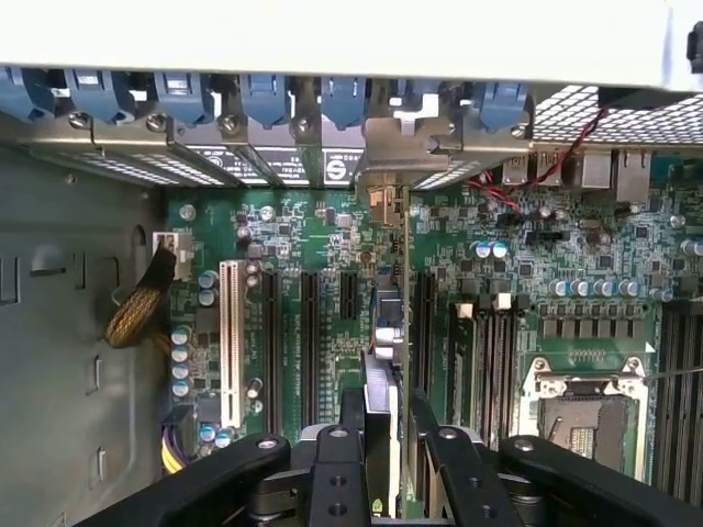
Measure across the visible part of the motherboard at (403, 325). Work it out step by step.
True span ≈ 27.1 cm
Opposite edges: (172, 332), (662, 319)
Apparent span = √((662 − 172)² + (332 − 319)²) = 490 px
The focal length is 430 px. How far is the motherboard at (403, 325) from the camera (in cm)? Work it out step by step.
Distance from the camera = focal length × true span / apparent span = 430 × 27.1 / 490 = 23.8 cm
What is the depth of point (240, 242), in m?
0.228
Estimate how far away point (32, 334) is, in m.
0.135
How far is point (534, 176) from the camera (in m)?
0.220
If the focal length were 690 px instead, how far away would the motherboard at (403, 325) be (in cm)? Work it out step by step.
Distance from the camera = focal length × true span / apparent span = 690 × 27.1 / 490 = 38.2 cm
